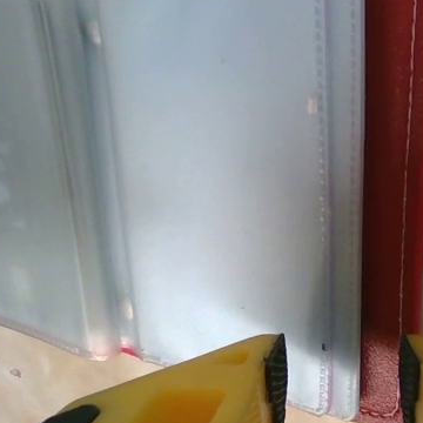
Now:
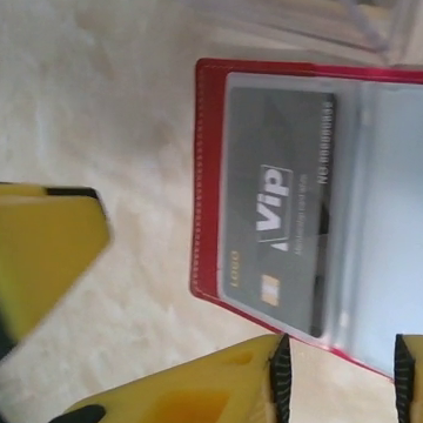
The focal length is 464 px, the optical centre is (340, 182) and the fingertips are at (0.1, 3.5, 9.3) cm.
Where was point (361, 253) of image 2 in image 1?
[127, 221]
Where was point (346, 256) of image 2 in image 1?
[109, 229]
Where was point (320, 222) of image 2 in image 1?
[62, 185]
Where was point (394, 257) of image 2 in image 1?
[161, 220]
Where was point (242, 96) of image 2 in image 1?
out of view
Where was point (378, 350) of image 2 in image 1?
[173, 341]
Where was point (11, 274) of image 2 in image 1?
out of view
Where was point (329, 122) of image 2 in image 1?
[40, 42]
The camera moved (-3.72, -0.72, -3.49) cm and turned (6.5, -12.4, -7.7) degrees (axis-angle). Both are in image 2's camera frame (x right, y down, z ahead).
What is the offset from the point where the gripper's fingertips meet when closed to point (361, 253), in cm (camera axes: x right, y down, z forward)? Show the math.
Match in image 1: (127, 221)
Lens distortion: small
Corrected for the turn = (127, 221) rotated by (-6.5, 12.4, 7.7) degrees = (231, 249)
Shift in x = 231 − 361 = -130 px
Pixels from centre = 231 − 340 = -109 px
Depth = (focal length × move right − pixels from centre × move ahead) / shift = (464 × (-3.72) − (-109) × (-3.49)) / (-130) = (-1726.08 − 380.41) / (-130) = -2106.49 / (-130) = 16.2 cm
Right of the camera = (x − centre x) × depth / focal length = (361 − 340) × 16.2 / 464 = 0.7 cm
Down from the camera = (y − centre y) × depth / focal length = (253 − 182) × 16.2 / 464 = 2.5 cm
From the fingertips = (right, down, depth) − fingertips = (0.7, 2.5, 16.2) − (0.1, 3.5, 9.3) = (0.6, -1.0, 6.9) cm
Between the fingers? no
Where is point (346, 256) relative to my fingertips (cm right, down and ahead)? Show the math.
Match in image 1: (109, 229)
Lens distortion: small
Corrected for the turn = (109, 229) rotated by (-6.5, 12.4, 7.7) degrees = (214, 254)
Shift in x = 214 − 346 = -132 px
Pixels from centre = 214 − 340 = -126 px
Depth = (focal length × move right − pixels from centre × move ahead) / shift = (464 × (-3.72) − (-126) × (-3.49)) / (-132) = (-1726.08 − 439.74) / (-132) = -2165.82 / (-132) = 16.4 cm
Right of the camera = (x − centre x) × depth / focal length = (346 − 340) × 16.4 / 464 = 0.2 cm
Down from the camera = (y − centre y) × depth / focal length = (256 − 182) × 16.4 / 464 = 2.6 cm
From the fingertips = (right, down, depth) − fingertips = (0.2, 2.6, 16.4) − (0.1, 3.5, 9.3) = (0.1, -0.9, 7.1) cm
Between the fingers? no
